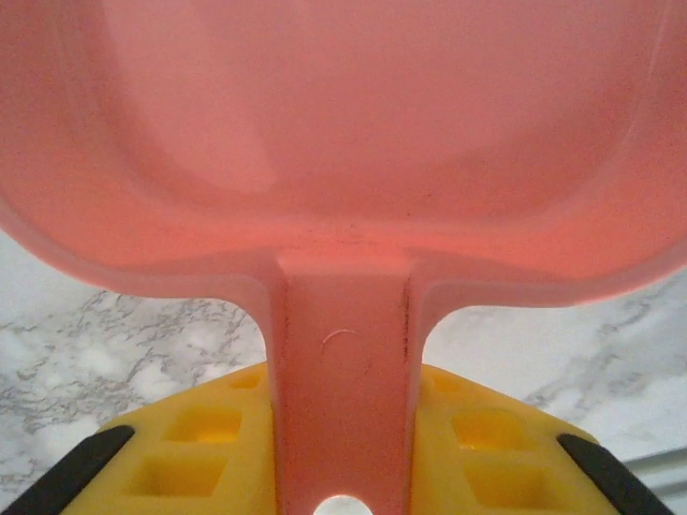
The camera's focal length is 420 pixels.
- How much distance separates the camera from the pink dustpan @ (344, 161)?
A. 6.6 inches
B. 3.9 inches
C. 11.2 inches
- B.
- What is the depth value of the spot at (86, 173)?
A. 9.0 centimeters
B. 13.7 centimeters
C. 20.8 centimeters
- A.
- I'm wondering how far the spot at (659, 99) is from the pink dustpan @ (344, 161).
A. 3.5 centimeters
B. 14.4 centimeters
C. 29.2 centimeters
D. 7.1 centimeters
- D.
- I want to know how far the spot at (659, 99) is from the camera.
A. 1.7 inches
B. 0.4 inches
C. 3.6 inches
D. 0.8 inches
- C.
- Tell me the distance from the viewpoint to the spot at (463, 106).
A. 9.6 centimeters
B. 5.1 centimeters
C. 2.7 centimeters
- A.
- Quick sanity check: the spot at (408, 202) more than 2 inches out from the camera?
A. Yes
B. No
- A.
